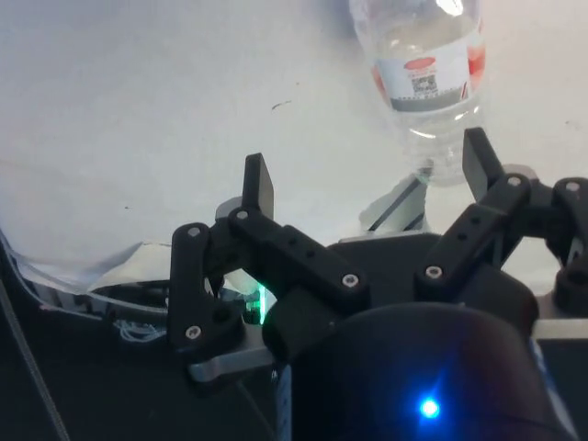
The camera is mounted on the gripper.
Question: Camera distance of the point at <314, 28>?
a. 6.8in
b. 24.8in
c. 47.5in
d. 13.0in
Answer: d. 13.0in

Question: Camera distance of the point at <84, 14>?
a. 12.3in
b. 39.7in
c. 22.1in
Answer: a. 12.3in

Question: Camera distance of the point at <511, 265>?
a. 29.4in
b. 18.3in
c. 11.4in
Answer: a. 29.4in

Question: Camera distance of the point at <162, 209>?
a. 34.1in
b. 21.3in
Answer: b. 21.3in

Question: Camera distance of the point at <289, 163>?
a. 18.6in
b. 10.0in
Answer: a. 18.6in

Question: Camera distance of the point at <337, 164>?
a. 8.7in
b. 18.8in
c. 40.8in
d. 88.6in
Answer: b. 18.8in

